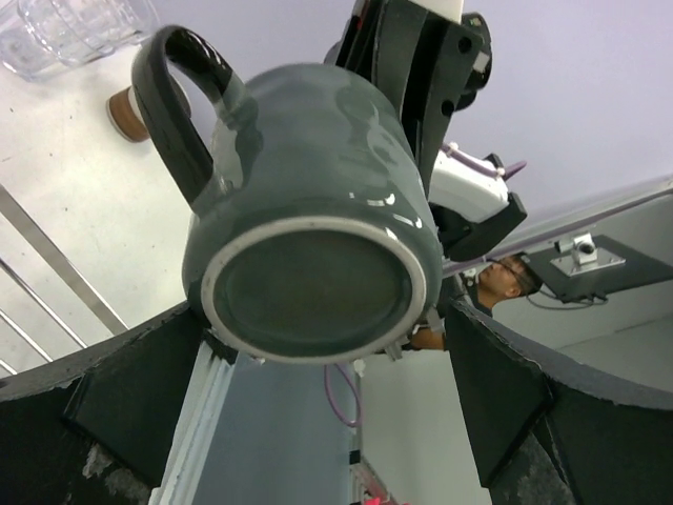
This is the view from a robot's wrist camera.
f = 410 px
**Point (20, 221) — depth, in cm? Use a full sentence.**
Looking through the camera, point (20, 221) is about 25.5 cm away.

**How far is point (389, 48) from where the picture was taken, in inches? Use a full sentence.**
Seen from the camera, point (389, 48) lies at a depth of 7.9 in.

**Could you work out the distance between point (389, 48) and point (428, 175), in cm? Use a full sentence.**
In the real scene, point (389, 48) and point (428, 175) are separated by 6.5 cm, point to point.

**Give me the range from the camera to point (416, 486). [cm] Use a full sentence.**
The distance between the lens and point (416, 486) is 214.1 cm.

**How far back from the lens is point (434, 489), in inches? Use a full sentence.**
The estimated depth of point (434, 489) from the camera is 82.5 in.

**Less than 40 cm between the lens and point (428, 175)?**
yep

